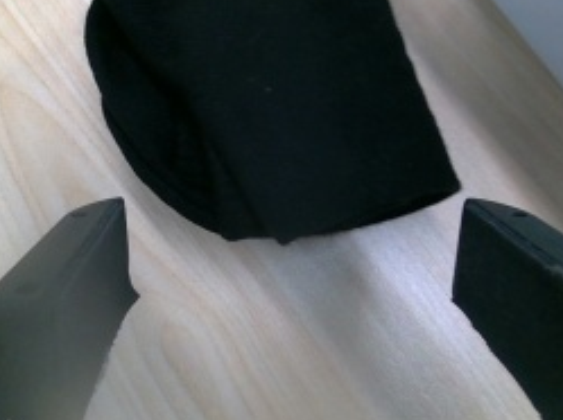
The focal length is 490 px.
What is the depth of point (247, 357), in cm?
14.5
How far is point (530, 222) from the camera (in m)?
0.08
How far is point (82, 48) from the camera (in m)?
0.16
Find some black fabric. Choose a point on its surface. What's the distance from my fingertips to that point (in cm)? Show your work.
Where the fingertips would meet: at (289, 226), depth ≈ 11.2 cm
Black fabric: at (270, 116), depth ≈ 13.3 cm
Forward = object depth - fingertip depth = 13.3 - 11.2 = 2.1 cm
Right of the fingertips ≈ -0.3 cm
Down from the fingertips ≈ -2.9 cm
Distance = √(forward² + right² + down²) = √(2.1² + (-0.3)² + (-2.9)²) = 3.6 cm
